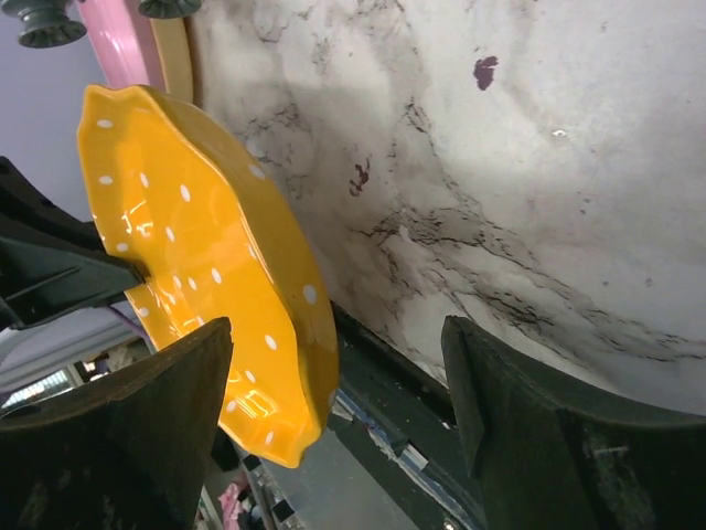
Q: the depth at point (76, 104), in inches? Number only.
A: 25.2
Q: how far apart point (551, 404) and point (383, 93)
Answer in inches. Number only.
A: 5.1
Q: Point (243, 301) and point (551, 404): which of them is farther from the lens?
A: point (243, 301)
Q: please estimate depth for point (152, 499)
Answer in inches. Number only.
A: 3.6
